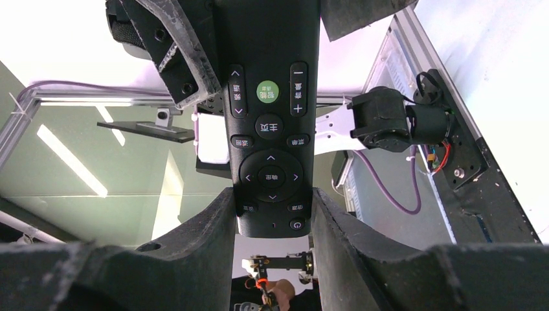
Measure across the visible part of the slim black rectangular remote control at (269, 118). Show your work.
True span ≈ 3.7 cm
Endpoints: (225, 118), (314, 118)
Span in the image = 314 − 225 = 89 px
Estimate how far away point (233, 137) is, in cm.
11.9
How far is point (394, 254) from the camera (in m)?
0.04
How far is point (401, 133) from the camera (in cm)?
39.2
